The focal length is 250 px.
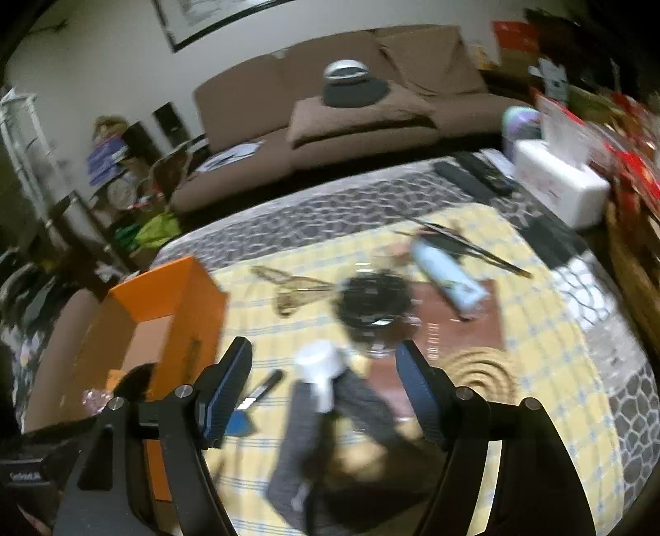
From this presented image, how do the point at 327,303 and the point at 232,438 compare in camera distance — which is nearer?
the point at 232,438

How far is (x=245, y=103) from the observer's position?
1207 mm

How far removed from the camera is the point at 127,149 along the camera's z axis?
1183 millimetres

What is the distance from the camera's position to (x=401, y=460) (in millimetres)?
158

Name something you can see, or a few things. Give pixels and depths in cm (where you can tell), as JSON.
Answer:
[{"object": "spiral coaster", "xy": [487, 371], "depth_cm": 17.5}, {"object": "white tissue box", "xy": [557, 182]}, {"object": "light blue tube", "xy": [450, 272], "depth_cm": 24.1}, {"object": "glass jar", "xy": [375, 309]}, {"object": "grey pouch", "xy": [326, 445], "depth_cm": 18.6}, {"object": "white-capped bottle", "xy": [318, 367], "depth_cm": 21.5}]

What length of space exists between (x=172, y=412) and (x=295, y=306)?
259 millimetres

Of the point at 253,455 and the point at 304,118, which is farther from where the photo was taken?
the point at 304,118

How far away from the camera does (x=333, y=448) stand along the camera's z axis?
185 millimetres

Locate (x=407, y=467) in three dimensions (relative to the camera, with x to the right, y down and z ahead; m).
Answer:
(0.067, 0.155, 0.152)

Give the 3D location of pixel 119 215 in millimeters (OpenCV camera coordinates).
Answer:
(-1417, -405, 1308)

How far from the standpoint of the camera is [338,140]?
0.846m

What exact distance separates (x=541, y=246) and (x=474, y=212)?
0.122 metres

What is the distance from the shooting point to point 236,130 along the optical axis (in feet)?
4.232

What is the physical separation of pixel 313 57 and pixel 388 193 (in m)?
1.244

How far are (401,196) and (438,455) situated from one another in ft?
1.324

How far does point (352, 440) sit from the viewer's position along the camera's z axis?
0.187 metres

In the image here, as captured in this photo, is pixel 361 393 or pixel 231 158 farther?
pixel 231 158

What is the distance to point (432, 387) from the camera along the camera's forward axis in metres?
0.075
